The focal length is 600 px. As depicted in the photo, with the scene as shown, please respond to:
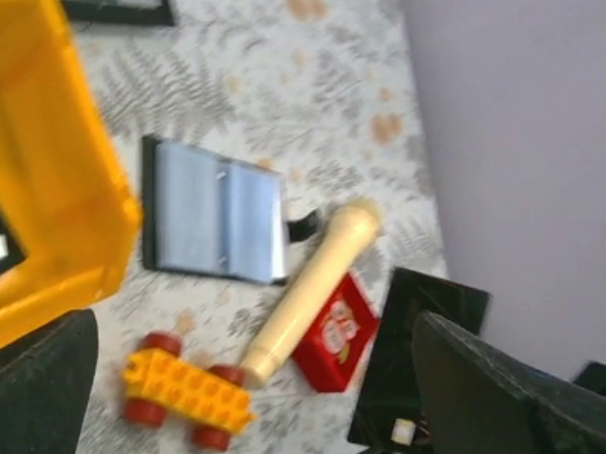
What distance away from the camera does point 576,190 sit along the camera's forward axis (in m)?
0.76

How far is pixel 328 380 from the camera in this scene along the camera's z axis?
53.2 cm

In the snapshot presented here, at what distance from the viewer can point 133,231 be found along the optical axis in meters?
0.34

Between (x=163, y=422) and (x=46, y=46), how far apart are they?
258 millimetres

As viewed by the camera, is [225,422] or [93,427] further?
[225,422]

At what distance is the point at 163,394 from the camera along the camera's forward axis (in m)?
0.39

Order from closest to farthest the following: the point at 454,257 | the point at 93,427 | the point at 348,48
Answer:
the point at 93,427 < the point at 348,48 < the point at 454,257

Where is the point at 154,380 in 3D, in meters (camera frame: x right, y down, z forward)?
(-0.097, 0.100, 0.382)

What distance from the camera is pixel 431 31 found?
877mm

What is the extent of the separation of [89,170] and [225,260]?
0.554 ft

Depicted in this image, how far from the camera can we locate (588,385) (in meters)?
0.34

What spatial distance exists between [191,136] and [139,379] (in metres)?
0.21

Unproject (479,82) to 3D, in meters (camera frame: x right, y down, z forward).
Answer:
(0.236, -0.194, 0.836)

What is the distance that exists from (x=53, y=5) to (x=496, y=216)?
25.42 inches

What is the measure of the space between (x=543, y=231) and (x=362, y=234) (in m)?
0.32

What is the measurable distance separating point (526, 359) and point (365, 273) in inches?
11.67

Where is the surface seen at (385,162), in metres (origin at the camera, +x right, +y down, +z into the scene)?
(0.098, -0.077, 0.739)

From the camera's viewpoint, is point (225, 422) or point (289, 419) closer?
point (225, 422)

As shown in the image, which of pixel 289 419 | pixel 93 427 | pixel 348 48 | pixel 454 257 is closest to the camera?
pixel 93 427

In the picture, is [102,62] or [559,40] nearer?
[102,62]

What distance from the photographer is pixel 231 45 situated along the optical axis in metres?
0.55

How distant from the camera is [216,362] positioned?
467mm

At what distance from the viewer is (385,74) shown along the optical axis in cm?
78.1
